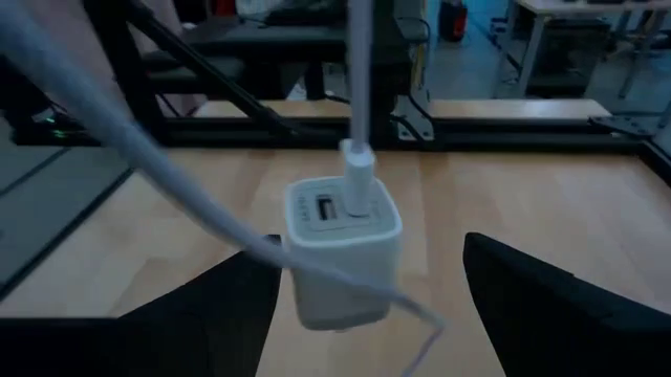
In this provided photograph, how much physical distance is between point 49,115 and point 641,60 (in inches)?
146.25

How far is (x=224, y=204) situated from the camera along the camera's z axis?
430 millimetres

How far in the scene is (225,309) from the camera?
6.6cm

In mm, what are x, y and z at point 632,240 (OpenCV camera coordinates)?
(304, 53, 345)

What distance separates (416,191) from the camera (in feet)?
1.404

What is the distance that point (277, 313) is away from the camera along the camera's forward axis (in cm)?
30.4

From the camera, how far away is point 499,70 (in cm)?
271.7

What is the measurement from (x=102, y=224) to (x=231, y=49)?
19.79 inches

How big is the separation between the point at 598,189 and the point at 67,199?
69.1cm

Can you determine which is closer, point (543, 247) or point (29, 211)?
point (543, 247)

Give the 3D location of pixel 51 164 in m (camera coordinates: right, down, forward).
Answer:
(-0.456, -0.039, 0.528)

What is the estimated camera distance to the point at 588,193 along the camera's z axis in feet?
1.327

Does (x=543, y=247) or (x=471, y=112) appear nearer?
(x=543, y=247)

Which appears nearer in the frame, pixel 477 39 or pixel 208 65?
pixel 208 65

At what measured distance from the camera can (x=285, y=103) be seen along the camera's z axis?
653 millimetres

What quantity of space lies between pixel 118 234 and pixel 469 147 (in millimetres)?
473

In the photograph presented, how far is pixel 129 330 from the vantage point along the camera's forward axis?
41 mm
